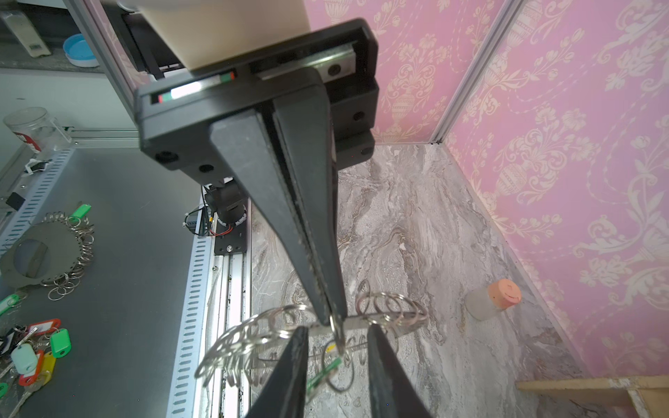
[request] Is the spot at (484,145) farther from the camera than the spot at (245,396), or is it the other way around? Use a full sentence.
[reply] Out of the spot at (484,145) and the spot at (245,396), the one further from the camera is the spot at (484,145).
[request] Is the spot at (586,198) farther from the camera than the spot at (332,307), or is it the other way around? Use a full sentence.
[reply] Out of the spot at (586,198) and the spot at (332,307), the one further from the camera is the spot at (586,198).
[request] Is the spot at (123,397) farther from the camera than the spot at (338,285), or is it the other way around? Use a full sentence.
[reply] Out of the spot at (123,397) and the spot at (338,285), the one further from the camera is the spot at (123,397).
[request] How much distance separates the camera from the spot at (485,179)? Use a full sentence.
[reply] The spot at (485,179) lies at roughly 784 millimeters from the camera.
